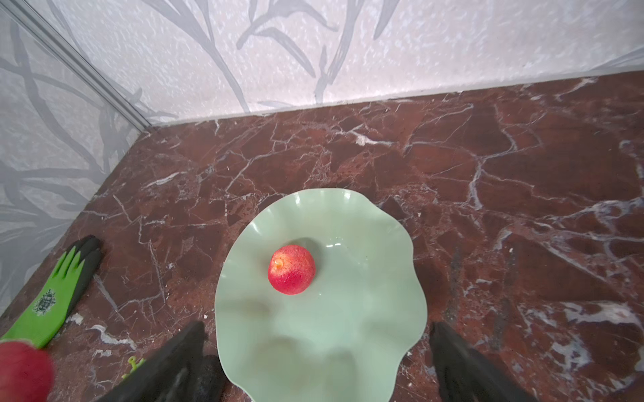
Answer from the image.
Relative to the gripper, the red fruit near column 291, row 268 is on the left.
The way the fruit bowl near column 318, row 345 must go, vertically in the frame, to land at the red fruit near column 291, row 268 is up.
